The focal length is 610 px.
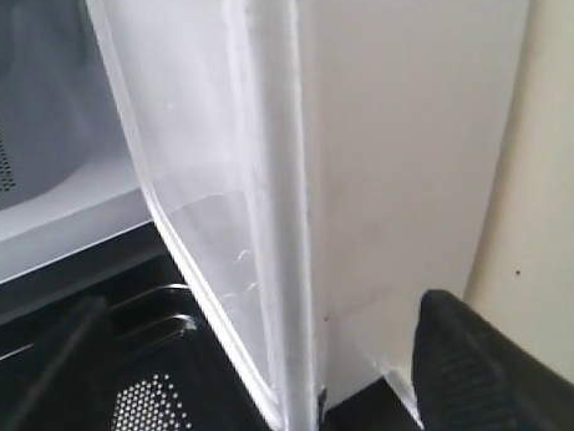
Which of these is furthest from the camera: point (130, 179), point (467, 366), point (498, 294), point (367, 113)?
point (130, 179)

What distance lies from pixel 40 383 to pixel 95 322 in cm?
1.9

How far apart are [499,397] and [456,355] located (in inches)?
0.47

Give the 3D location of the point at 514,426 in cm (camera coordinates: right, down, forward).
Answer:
(2.7, 2.5, 7.7)

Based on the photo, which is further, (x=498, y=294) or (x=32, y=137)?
(x=32, y=137)

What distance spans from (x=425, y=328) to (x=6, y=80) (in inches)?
15.12

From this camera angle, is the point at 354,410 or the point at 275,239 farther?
the point at 354,410

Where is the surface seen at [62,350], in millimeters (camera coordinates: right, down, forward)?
(-34, 20, 92)

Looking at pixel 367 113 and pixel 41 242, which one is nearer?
pixel 367 113

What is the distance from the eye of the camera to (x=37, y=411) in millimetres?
77

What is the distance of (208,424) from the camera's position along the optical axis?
0.225 m

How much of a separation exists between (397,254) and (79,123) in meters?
0.235

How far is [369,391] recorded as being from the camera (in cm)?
21.6

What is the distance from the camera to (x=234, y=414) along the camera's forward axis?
0.737 feet

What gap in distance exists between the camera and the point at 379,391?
8.48 inches

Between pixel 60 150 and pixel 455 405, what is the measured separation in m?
0.294

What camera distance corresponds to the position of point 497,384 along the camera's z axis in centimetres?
8.6

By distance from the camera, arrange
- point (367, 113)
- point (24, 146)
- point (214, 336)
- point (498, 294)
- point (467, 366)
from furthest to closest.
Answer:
point (24, 146)
point (214, 336)
point (498, 294)
point (367, 113)
point (467, 366)

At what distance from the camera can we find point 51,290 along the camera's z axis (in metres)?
0.252

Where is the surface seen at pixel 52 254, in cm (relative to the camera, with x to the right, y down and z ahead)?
(-10.1, 1.7, 26.4)

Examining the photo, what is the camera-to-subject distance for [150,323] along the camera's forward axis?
0.251 metres

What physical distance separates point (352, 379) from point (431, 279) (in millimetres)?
37

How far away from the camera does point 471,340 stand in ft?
0.324
